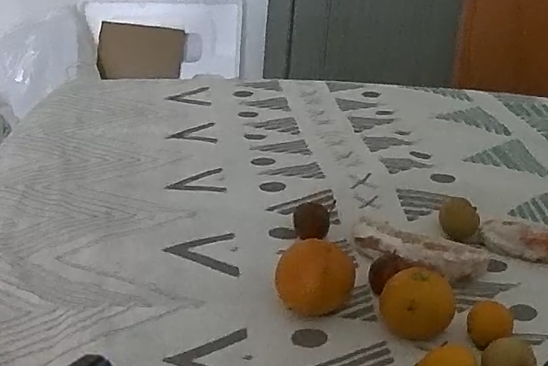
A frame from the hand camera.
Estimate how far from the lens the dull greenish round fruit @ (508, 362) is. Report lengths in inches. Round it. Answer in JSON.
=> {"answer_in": 12}
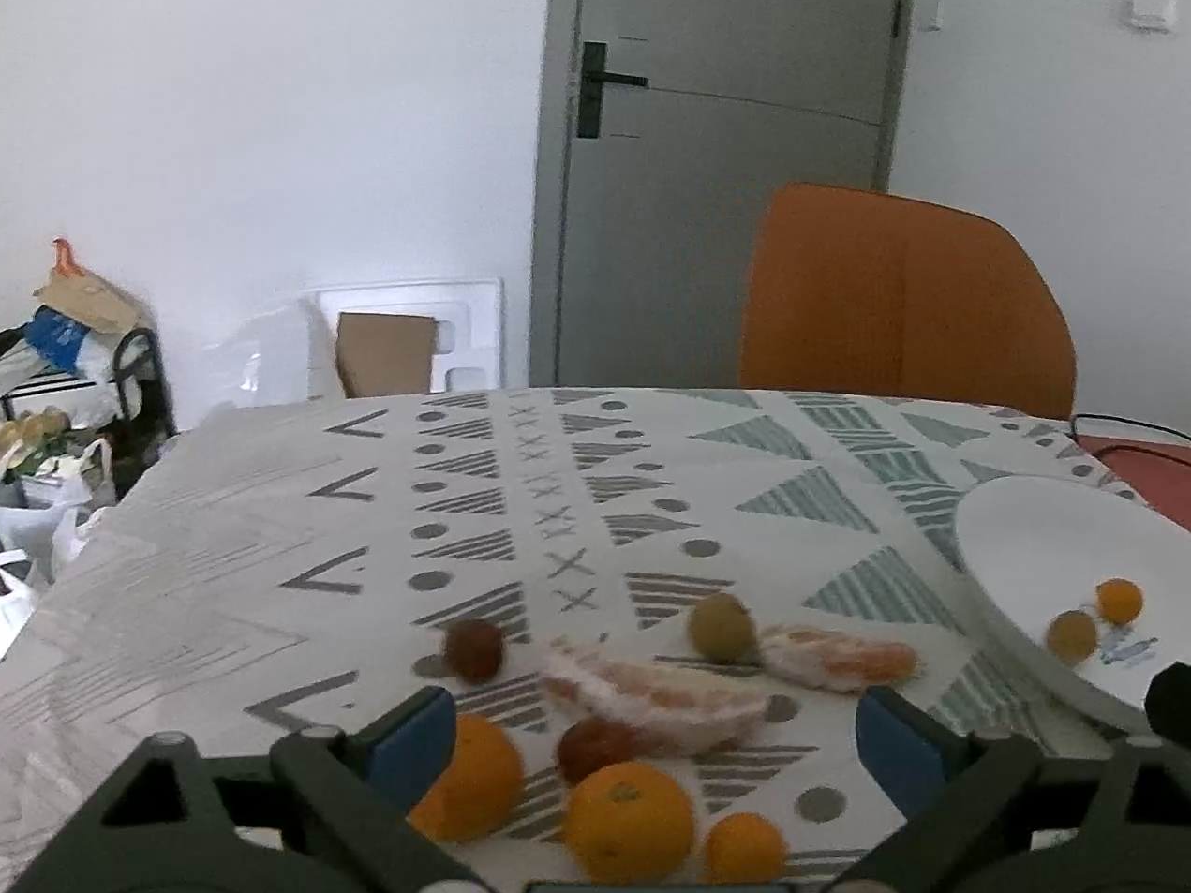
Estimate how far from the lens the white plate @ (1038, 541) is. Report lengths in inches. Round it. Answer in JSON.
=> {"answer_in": 14}
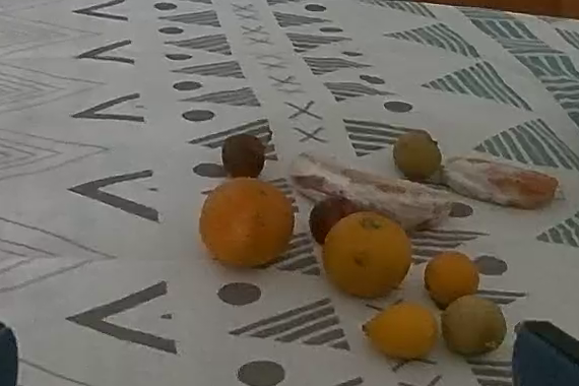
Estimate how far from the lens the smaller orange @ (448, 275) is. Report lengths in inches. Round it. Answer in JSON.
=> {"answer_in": 13}
